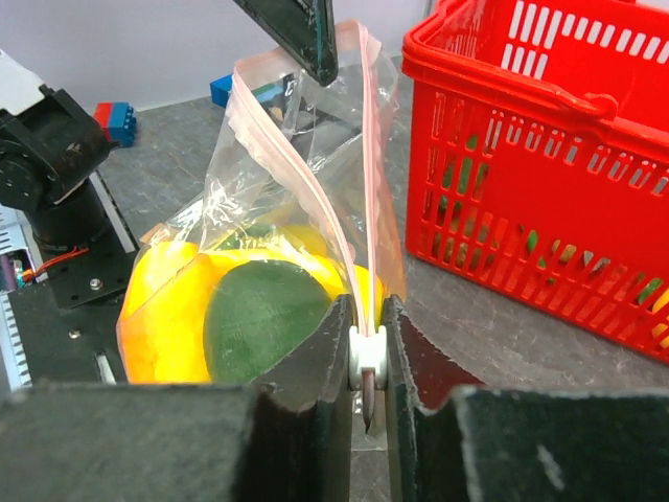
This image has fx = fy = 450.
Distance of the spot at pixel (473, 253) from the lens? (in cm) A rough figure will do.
approx. 44 cm

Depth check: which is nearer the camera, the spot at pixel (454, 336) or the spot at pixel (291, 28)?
the spot at pixel (291, 28)

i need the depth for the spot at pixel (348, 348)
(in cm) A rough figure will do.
approx. 11 cm

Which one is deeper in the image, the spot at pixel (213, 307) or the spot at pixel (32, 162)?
the spot at pixel (32, 162)

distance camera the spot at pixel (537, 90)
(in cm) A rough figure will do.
approx. 29 cm

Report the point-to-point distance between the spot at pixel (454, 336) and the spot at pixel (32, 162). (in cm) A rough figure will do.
approx. 40 cm

